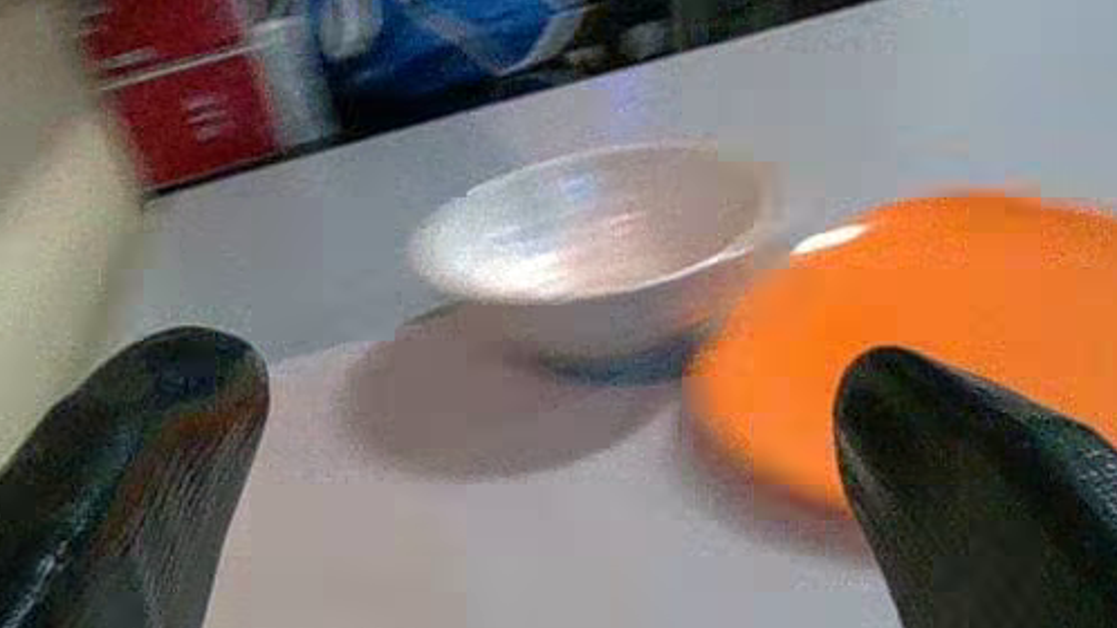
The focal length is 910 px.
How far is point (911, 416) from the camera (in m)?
0.086
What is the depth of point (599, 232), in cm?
45.0
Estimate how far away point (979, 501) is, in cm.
7.6
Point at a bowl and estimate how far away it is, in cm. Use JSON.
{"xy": [604, 254], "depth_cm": 44.6}
